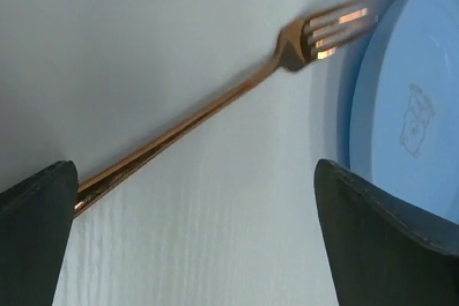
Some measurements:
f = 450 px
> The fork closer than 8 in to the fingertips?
Yep.
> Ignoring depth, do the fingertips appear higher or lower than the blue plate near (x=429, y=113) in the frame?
Lower.
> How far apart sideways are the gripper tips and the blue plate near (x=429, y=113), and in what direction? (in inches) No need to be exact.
right: 6
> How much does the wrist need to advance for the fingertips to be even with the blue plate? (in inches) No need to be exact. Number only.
5
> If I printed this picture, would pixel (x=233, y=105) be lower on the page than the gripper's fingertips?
Nope.
